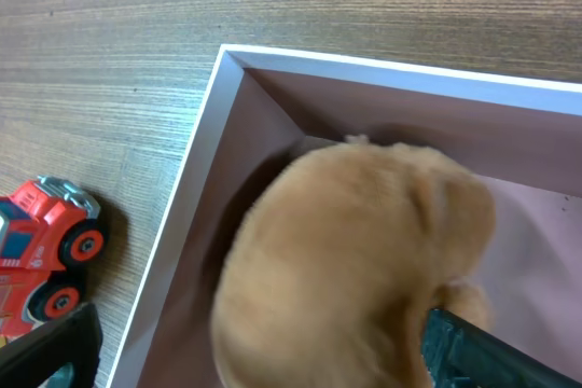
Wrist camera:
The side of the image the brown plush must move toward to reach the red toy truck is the left.
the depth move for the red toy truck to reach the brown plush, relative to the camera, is closer
